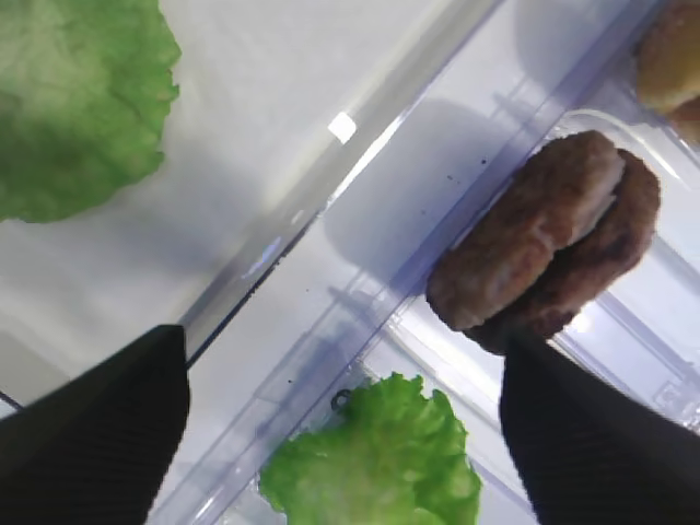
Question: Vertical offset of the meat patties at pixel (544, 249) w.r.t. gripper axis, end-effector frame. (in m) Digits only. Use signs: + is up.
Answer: 0.009

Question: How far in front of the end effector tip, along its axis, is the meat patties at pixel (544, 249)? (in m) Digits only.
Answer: 0.042

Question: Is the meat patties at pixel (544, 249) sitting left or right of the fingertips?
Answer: right

